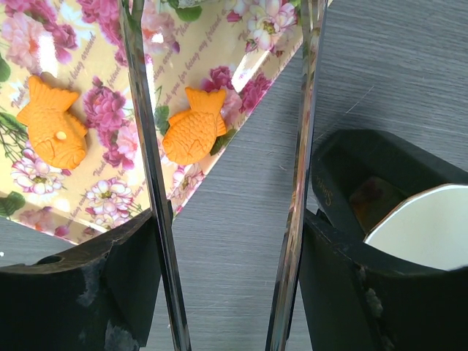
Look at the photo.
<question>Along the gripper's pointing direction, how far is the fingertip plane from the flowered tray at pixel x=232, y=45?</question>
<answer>4.2in from the fingertips.</answer>
